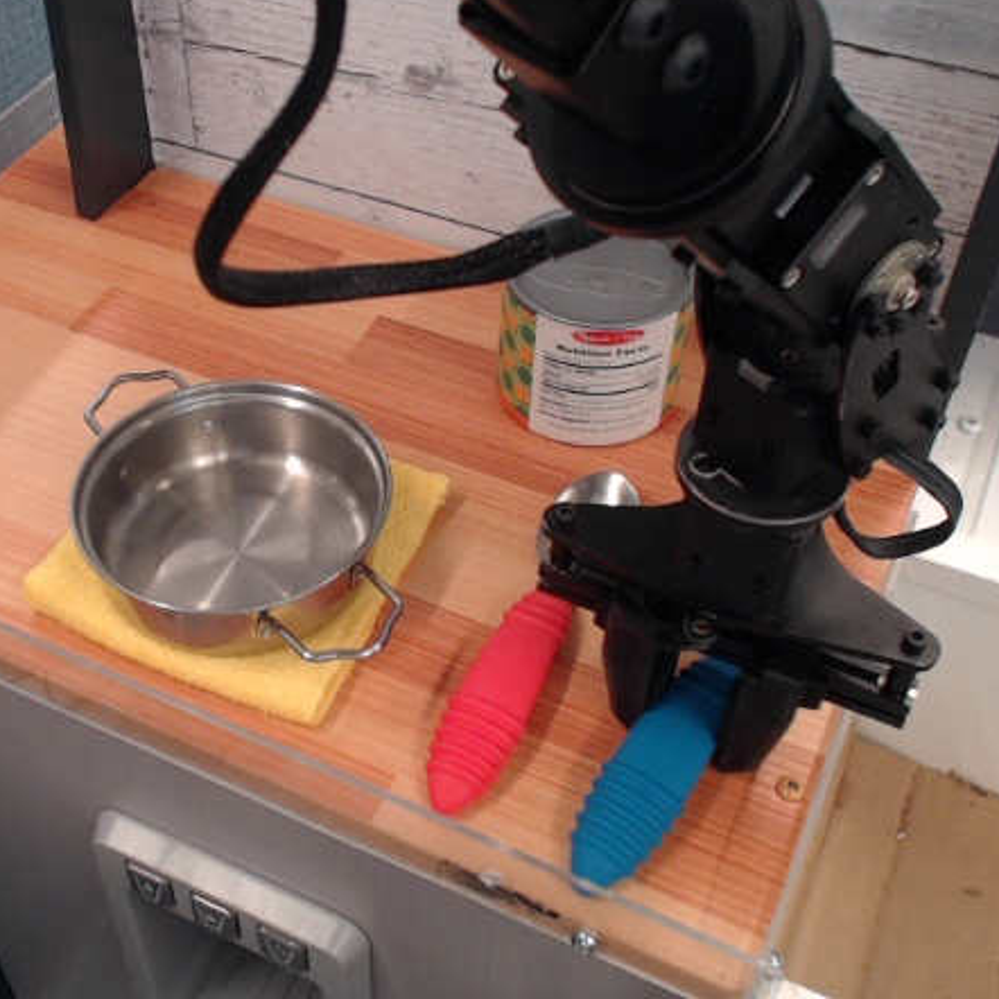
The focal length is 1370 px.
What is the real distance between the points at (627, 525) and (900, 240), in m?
0.13
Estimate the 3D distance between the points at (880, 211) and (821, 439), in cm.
6.7
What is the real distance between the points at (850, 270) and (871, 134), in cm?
2.8
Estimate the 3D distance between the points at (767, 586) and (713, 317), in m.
0.07
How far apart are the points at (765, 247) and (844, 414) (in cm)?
5.8
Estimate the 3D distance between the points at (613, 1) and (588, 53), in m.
0.007
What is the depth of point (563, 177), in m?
0.23
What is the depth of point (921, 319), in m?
0.28
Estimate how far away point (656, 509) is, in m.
0.38
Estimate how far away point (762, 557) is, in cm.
33.2
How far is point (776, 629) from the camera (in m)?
0.35
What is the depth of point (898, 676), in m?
0.35
